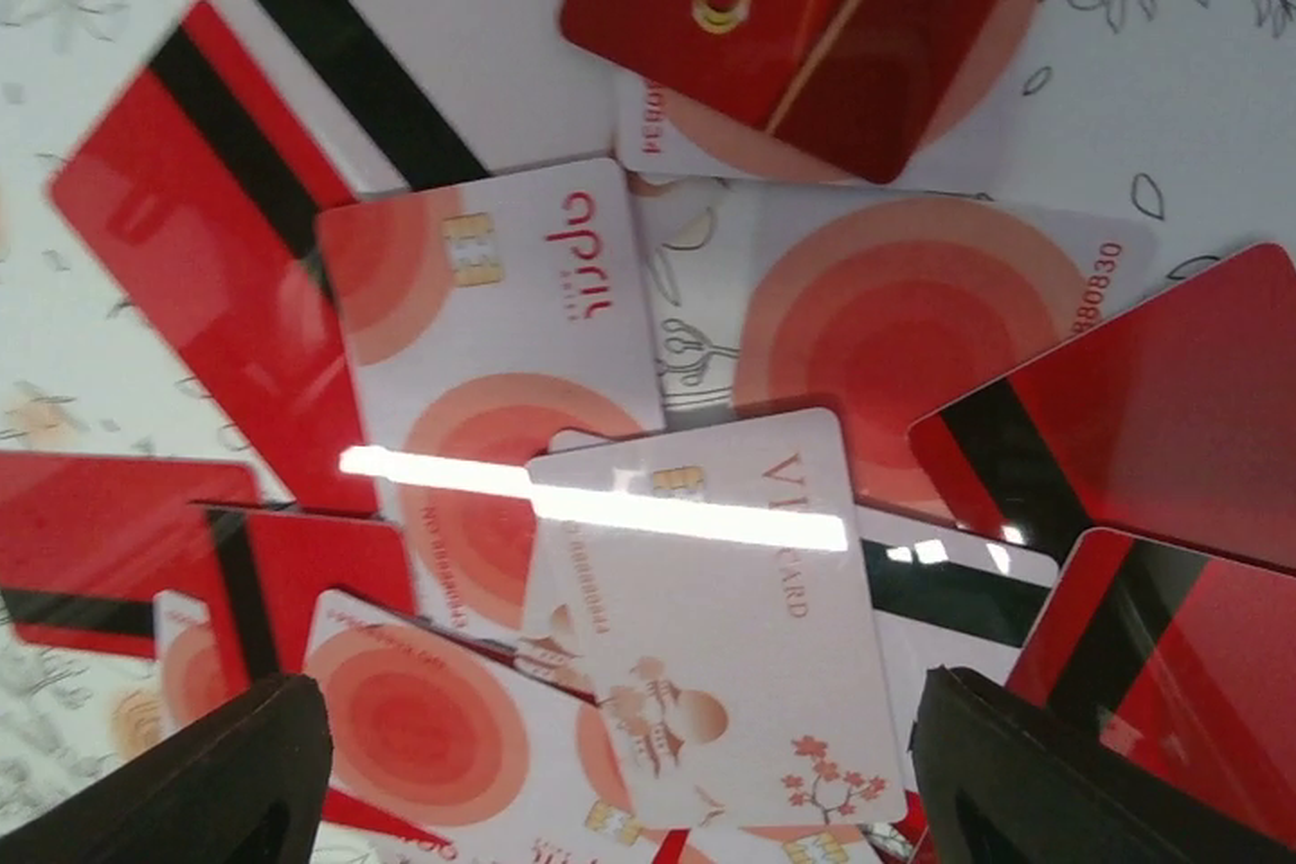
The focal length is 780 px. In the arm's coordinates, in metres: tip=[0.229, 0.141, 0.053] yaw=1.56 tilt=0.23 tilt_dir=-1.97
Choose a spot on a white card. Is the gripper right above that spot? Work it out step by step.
White card: pixel (697, 521)
Going straight down, the gripper lands at: (687, 540)
Offset right in the picture ≈ 0.002 m
Offset up in the picture ≈ 0.004 m
Picture right, in the arm's axes = (cos(yaw), sin(yaw)) = (cos(1.56), sin(1.56)) = (0.011, 1.000)
Picture up, in the arm's axes = (-sin(yaw), cos(yaw)) = (-1.000, 0.011)
Move = offset right × picture right + offset up × picture up = 0.002 × (0.011, 1.000) + 0.004 × (-1.000, 0.011) = (-0.004, 0.002) m
Goal = tip + move = (0.229, 0.141) + (-0.004, 0.002) = (0.225, 0.143) m
Distance to move = √((-0.004)² + 0.002²) = 0.004 m
Lined up (within 0.02 m)? 0.004 < 0.02, so yes
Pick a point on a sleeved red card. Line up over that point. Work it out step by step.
Sleeved red card: pixel (1179, 427)
Going straight down, the gripper lands at: (687, 540)
Offset right in the picture ≈ 0.073 m
Offset up in the picture ≈ 0.026 m
Picture right, in the arm's axes = (cos(yaw), sin(yaw)) = (cos(1.56), sin(1.56)) = (0.011, 1.000)
Picture up, in the arm's axes = (-sin(yaw), cos(yaw)) = (-1.000, 0.011)
Move = offset right × picture right + offset up × picture up = 0.073 × (0.011, 1.000) + 0.026 × (-1.000, 0.011) = (-0.025, 0.073) m
Goal = tip + move = (0.229, 0.141) + (-0.025, 0.073) = (0.204, 0.214) m
Distance to move = √((-0.025)² + 0.073²) = 0.077 m
Lined up before the move (within 0.02 m)? 0.077 ≥ 0.02, so no
